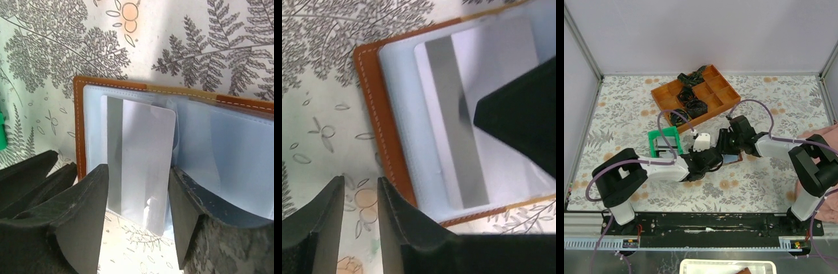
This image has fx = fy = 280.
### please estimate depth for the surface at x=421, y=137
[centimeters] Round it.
14

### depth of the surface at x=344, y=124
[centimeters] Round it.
15

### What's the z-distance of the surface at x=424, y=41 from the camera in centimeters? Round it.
14

